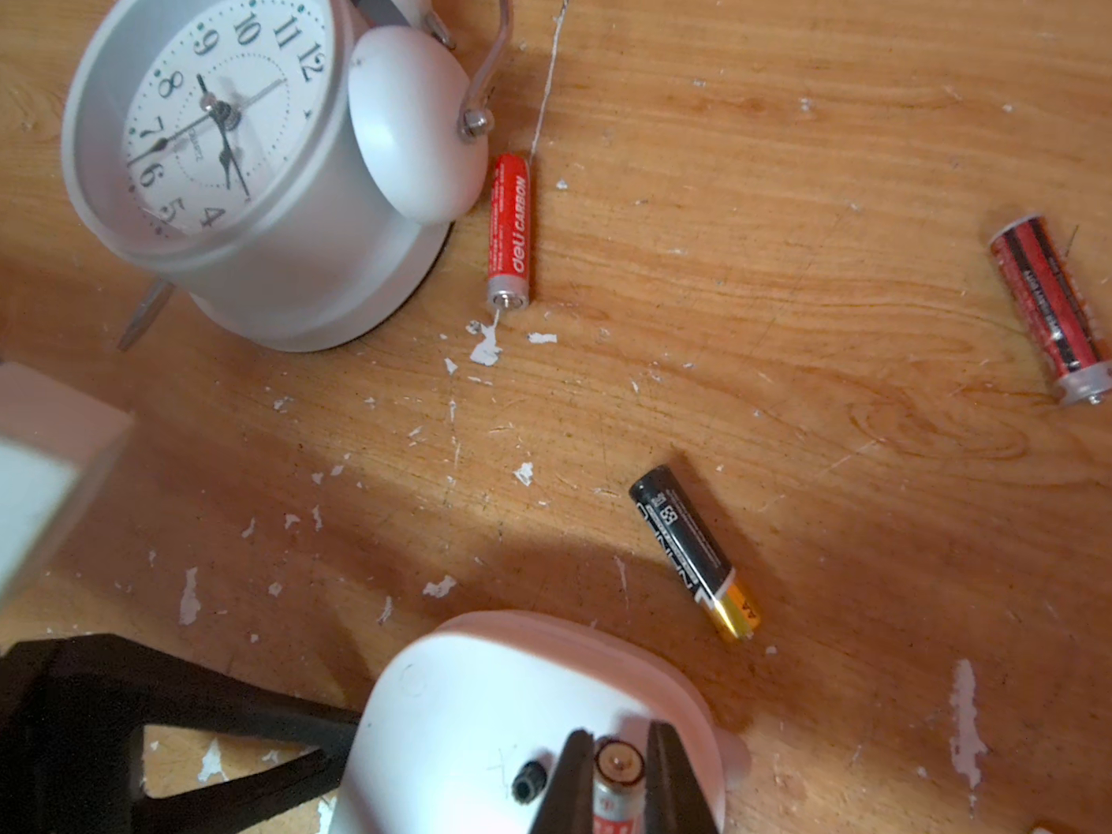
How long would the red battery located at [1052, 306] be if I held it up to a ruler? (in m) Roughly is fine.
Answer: Around 0.05 metres
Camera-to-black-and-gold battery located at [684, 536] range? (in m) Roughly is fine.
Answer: Around 0.15 metres
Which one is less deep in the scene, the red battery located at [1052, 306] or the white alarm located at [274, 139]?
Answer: The red battery
